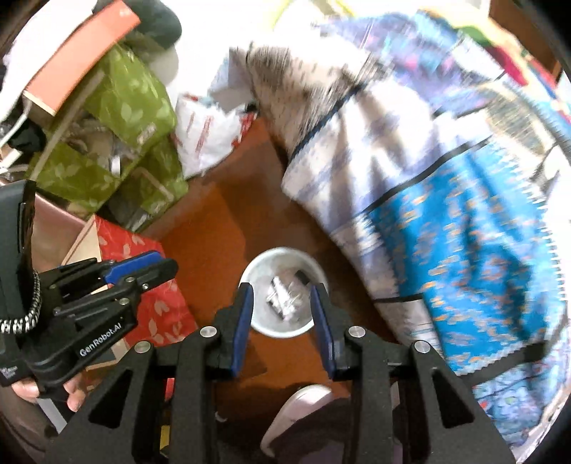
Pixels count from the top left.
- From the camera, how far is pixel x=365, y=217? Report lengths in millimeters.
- Somewhere near 243 mm.
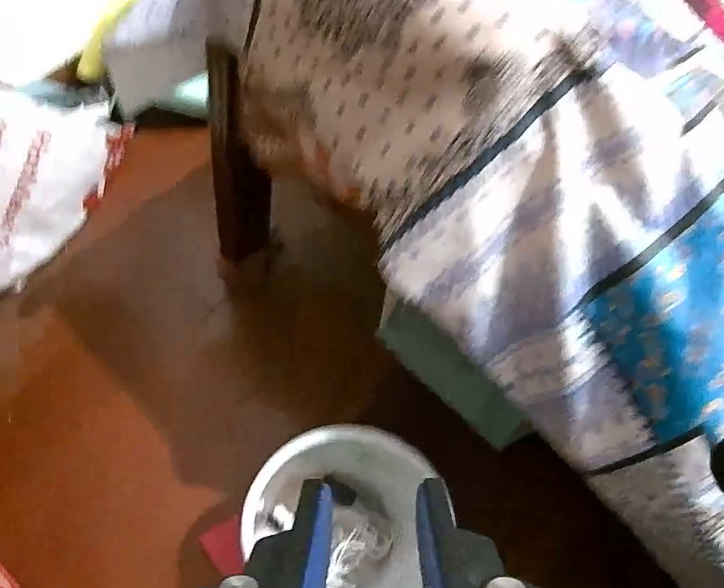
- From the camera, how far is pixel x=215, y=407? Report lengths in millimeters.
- Somewhere near 598 mm.
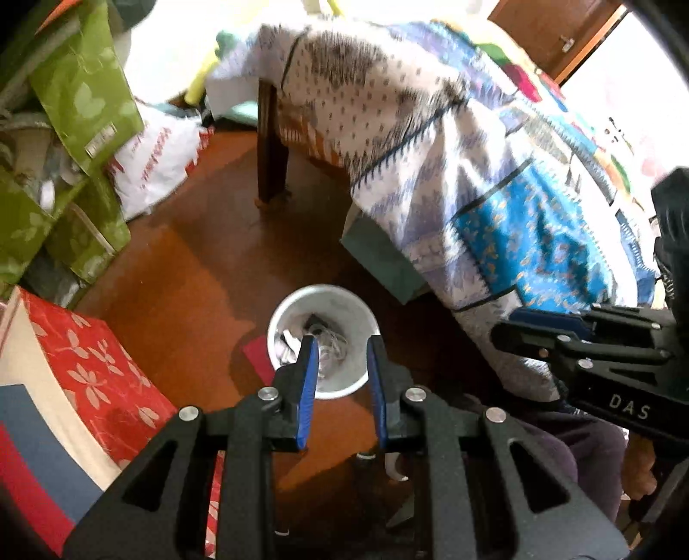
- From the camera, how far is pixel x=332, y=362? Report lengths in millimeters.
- Somewhere near 556 mm.
